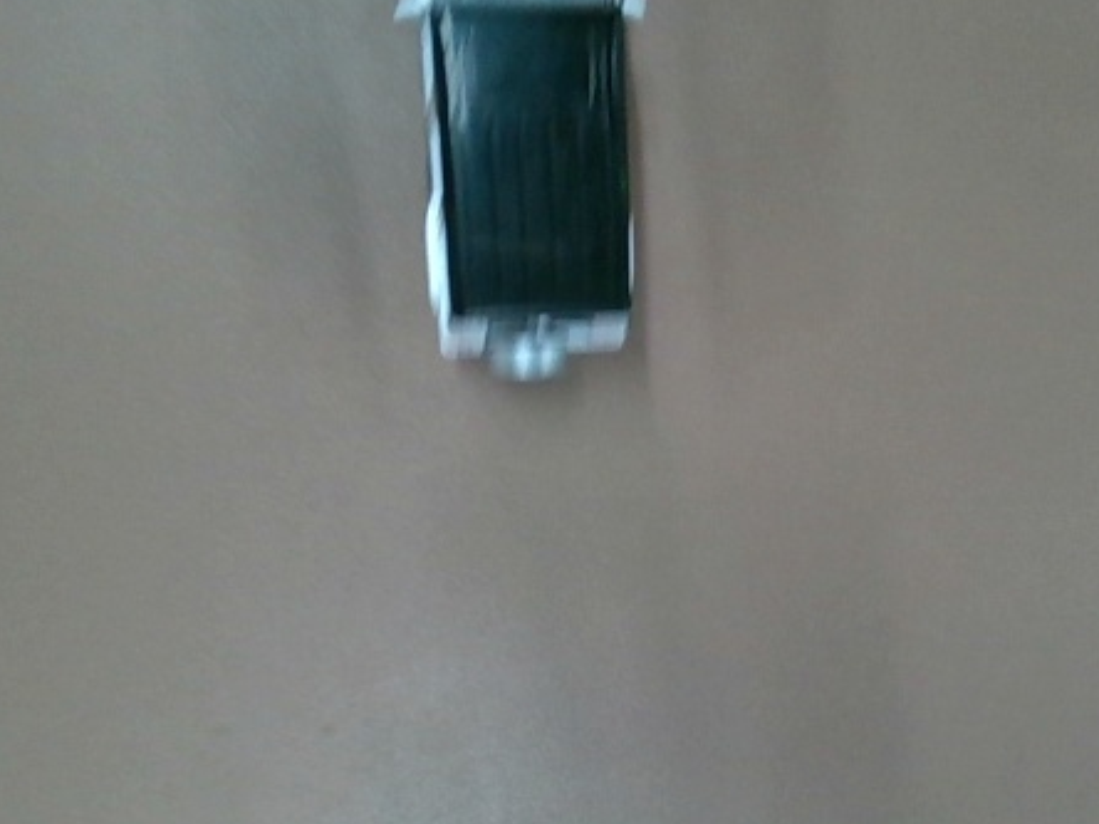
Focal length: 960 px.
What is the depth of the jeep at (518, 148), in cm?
23.8
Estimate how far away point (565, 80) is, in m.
0.232
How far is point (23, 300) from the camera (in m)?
0.256
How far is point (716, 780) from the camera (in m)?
0.312
